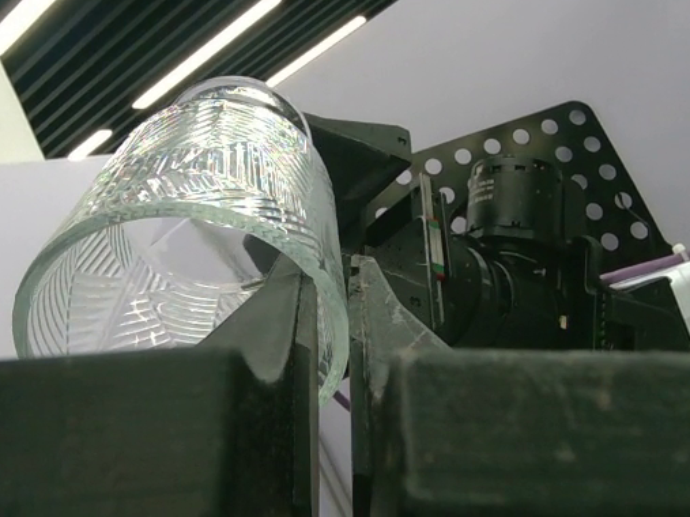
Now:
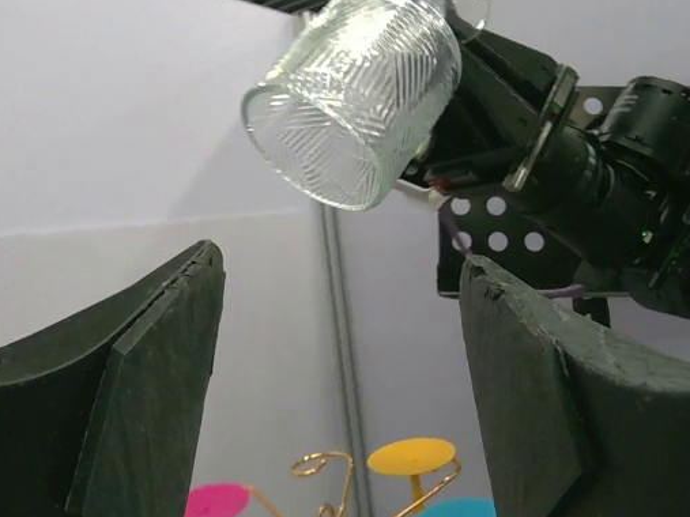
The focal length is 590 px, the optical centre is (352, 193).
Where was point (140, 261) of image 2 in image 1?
hidden
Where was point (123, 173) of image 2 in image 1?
hidden
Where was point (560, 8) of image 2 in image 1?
[402, 75]
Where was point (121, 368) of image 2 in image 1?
on the gripper
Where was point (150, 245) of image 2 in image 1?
hidden
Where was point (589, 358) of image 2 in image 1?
on the gripper
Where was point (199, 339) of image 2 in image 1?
on the gripper
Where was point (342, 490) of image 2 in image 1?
out of view
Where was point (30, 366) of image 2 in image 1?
on the gripper
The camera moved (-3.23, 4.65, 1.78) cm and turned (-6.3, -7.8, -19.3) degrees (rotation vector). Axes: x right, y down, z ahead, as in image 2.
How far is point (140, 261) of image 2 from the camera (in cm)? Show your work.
In image 1: hidden, so can't triangulate
Depth by eye ≈ 78.0 cm
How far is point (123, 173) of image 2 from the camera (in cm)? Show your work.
In image 1: hidden, so can't triangulate
Depth by eye ≈ 78.1 cm
